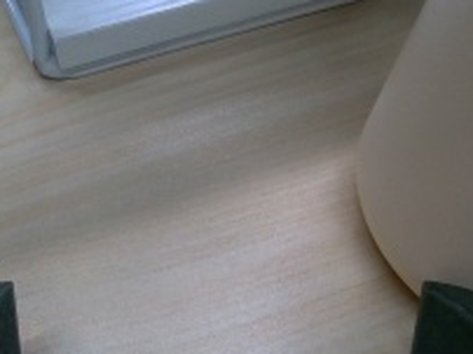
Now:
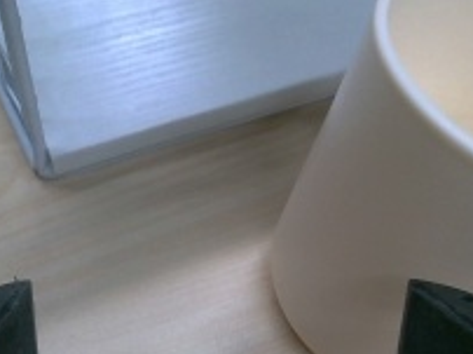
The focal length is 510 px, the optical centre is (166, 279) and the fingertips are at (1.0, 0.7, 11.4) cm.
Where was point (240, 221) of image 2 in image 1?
[307, 131]
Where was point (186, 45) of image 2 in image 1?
out of view
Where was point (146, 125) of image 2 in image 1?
[177, 3]
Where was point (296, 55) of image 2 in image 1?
out of view
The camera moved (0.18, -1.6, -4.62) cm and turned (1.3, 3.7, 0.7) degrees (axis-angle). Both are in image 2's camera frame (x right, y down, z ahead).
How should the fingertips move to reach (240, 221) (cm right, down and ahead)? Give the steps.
In image 1: (307, 131)
Lens distortion: small
Without the rotation = (307, 131) rotated by (-1.3, -3.7, -0.7) degrees = (270, 144)
Disparity in y = 144 - 221 = -77 px
Pixels from centre = 144 - 279 = -135 px
Depth = (focal length * move down - pixels from centre * move ahead) / disparity = (510 * (-1.6) - (-135) * (-4.62)) / (-77) = (-816 - 623.7) / (-77) = -1439.7 / (-77) = 18.7 cm
Right of the camera = (x - centre x) * depth / focal length = (240 - 166) * 18.7 / 510 = 2.7 cm
Down from the camera = (y - centre y) * depth / focal length = (221 - 279) * 18.7 / 510 = -2.1 cm
From the fingertips = (right, down, depth) - fingertips = (2.7, -2.1, 18.7) - (1.0, 0.7, 11.4) = (1.7, -2.8, 7.3) cm
Would closing now pinch that exact spot? no
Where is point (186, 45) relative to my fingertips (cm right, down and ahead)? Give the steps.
In image 1: out of view, so can't triangulate
Estimated depth ~ 21.3 cm
Right of the camera = (x - centre x) * depth / focal length = (186 - 166) * 21.3 / 510 = 0.8 cm
Down from the camera = (y - centre y) * depth / focal length = (45 - 279) * 21.3 / 510 = -9.8 cm
From the fingertips = (right, down, depth) - fingertips = (0.8, -9.8, 21.3) - (1.0, 0.7, 11.4) = (-0.2, -10.5, 9.9) cm
Would closing now pinch that exact spot? no
